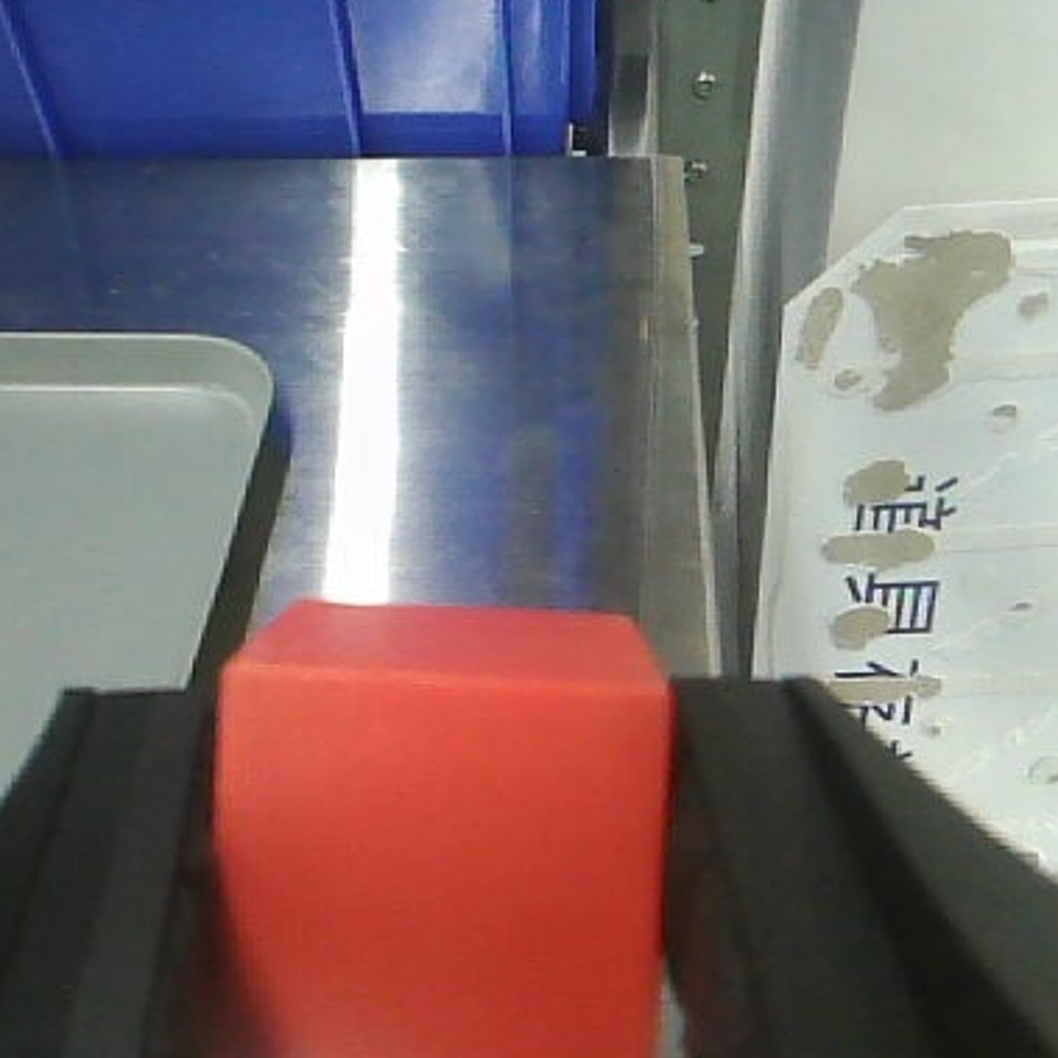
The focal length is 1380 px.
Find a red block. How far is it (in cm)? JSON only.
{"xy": [439, 796], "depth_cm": 9.8}
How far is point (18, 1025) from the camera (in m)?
0.077
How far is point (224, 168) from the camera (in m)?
0.577
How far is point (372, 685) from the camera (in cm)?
9.7
